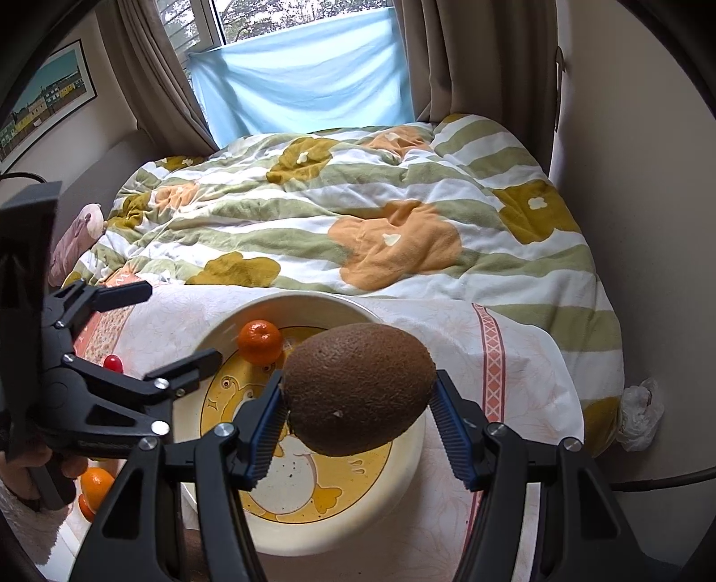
The distance from the camera to pixel (x=394, y=303) is 0.258 m.
The segment joining pixel (x=427, y=531) and pixel (x=394, y=303) has a length of 0.198 m.
Looking at pixel (x=206, y=280) and pixel (x=320, y=358), the one further back is pixel (x=206, y=280).
